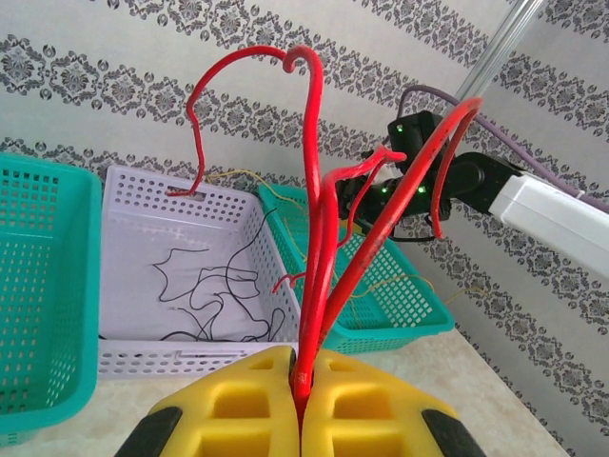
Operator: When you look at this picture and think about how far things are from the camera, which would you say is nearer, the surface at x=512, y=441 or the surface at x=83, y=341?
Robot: surface at x=83, y=341
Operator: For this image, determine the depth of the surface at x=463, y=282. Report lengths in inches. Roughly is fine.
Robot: 34
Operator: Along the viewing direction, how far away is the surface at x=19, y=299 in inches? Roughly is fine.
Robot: 17
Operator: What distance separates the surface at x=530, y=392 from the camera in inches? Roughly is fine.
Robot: 30
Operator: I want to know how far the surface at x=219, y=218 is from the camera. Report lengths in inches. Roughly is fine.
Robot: 27
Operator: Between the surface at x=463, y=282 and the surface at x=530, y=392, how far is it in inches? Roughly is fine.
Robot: 10
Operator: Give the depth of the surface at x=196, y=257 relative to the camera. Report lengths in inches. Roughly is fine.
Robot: 24
